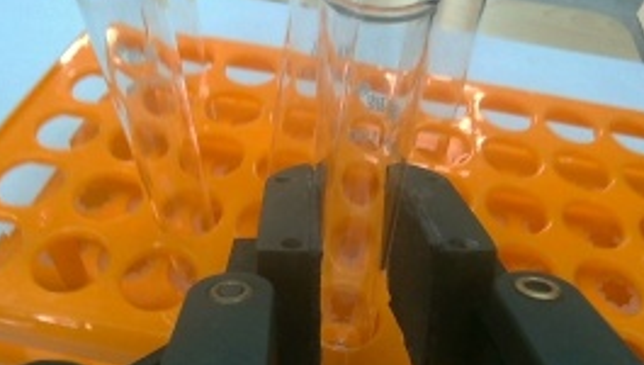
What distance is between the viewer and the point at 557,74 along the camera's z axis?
295 mm

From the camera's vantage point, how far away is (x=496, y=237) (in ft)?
0.474

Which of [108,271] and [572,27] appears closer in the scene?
[108,271]

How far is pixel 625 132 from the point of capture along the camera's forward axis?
0.613 ft

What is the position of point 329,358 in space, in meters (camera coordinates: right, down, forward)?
(0.001, 0.034, 0.101)

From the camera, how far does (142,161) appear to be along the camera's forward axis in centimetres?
10.3

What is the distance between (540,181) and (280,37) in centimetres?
17.6

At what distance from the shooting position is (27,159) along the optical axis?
148mm

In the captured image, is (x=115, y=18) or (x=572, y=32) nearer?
(x=115, y=18)

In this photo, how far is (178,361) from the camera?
6.0 cm

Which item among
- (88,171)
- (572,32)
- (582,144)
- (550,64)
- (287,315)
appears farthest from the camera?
(572,32)

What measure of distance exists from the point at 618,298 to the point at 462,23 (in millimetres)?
90

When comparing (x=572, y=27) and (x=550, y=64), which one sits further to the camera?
(x=572, y=27)

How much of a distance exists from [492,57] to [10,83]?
0.810 ft

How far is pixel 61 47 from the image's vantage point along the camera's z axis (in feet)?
0.884

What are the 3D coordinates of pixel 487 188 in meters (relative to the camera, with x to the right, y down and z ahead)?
(0.049, 0.002, 0.157)

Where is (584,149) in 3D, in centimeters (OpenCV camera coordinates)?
(8.6, -1.1, 17.5)

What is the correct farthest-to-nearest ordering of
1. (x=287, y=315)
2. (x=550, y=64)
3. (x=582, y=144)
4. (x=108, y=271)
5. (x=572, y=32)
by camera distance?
(x=572, y=32), (x=550, y=64), (x=582, y=144), (x=108, y=271), (x=287, y=315)

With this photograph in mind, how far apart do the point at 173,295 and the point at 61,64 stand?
10.2cm

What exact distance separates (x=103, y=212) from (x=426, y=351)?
0.096 metres

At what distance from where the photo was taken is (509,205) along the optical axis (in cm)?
15.6

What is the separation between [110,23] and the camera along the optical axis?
0.300ft

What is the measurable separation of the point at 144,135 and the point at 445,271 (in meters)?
0.058
